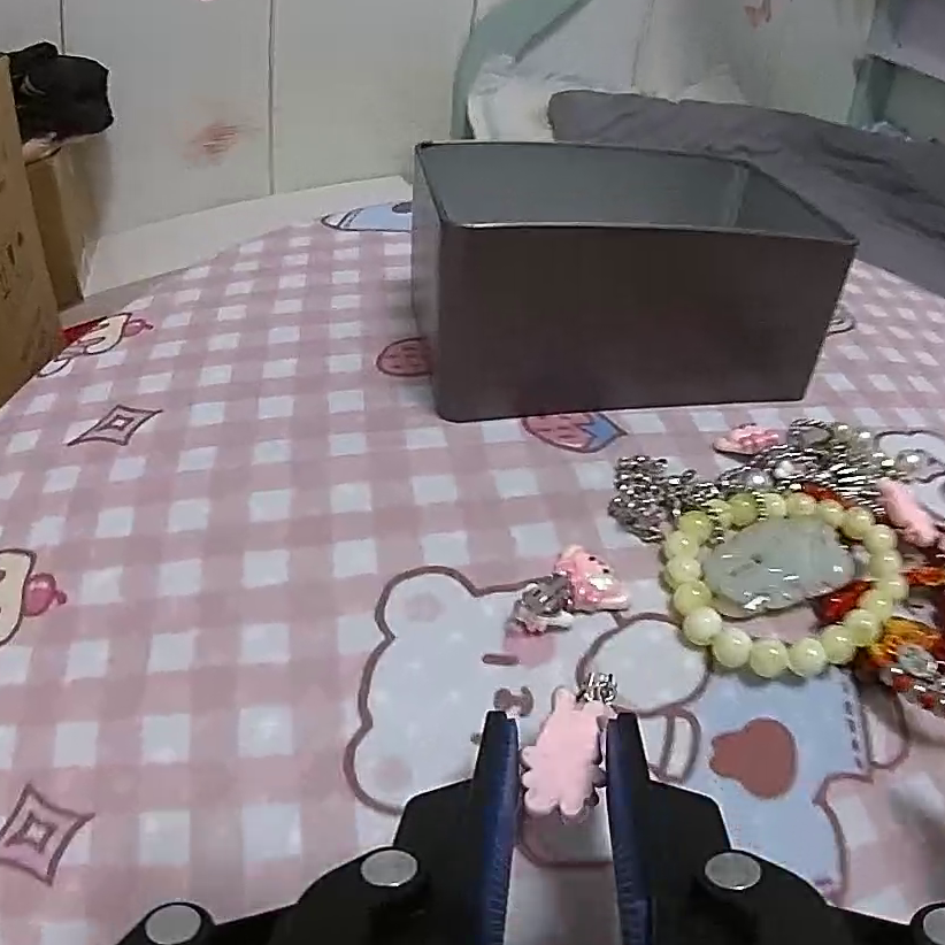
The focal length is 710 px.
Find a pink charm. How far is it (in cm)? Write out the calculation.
Pixel: (592, 583)
Edges: (562, 550), (609, 609)
Span in the image = √((609 − 562)² + (609 − 550)²) = 75 px
Physical span ≈ 2.0 cm
Distance = focal length × physical span ÷ span in the image = 710 × 2.0 ÷ 75 = 18.9 cm
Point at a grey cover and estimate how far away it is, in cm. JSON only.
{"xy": [912, 205], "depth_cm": 115.9}
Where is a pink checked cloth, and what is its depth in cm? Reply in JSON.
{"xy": [190, 620], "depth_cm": 15.8}
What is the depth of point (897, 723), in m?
0.162
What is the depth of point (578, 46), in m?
1.215
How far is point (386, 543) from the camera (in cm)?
18.4
